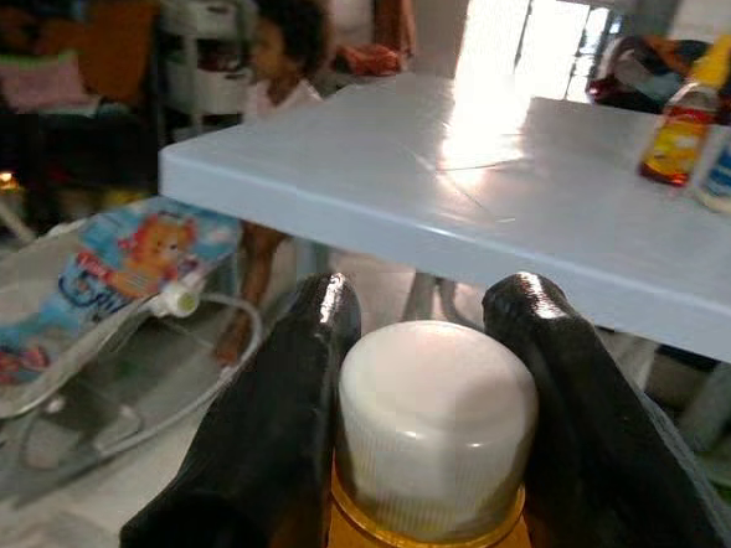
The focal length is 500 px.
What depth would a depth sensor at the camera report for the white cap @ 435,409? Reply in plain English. Roughly 6.5 cm from the viewpoint.
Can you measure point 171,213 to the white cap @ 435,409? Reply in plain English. Close to 127.8 cm.
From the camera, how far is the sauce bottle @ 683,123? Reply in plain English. I'd estimate 50.8 cm.
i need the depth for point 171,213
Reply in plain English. Estimated at 123.4 cm.
